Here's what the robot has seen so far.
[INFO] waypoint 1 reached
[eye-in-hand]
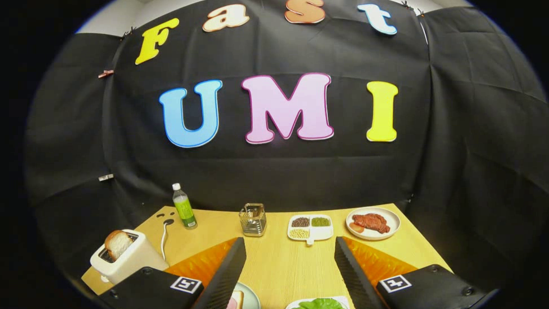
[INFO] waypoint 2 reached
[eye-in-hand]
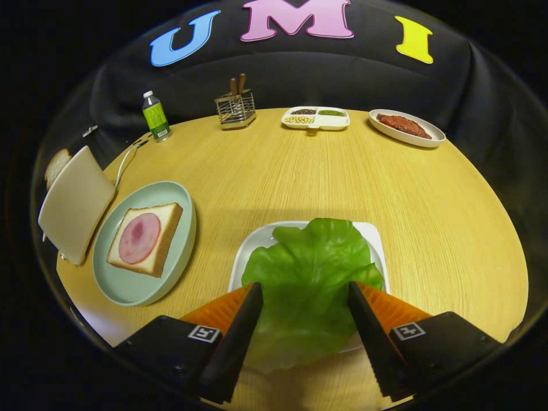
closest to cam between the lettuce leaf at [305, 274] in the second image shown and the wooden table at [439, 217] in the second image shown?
the lettuce leaf
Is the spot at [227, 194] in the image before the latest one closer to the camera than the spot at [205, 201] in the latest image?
no
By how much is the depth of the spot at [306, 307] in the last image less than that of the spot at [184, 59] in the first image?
58.3 cm
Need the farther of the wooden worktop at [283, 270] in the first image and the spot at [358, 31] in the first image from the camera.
the spot at [358, 31] in the first image
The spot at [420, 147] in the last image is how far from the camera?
~30.2 cm
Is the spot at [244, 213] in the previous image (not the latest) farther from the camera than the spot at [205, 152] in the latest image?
yes
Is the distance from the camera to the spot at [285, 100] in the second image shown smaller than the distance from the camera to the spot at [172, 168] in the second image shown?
no
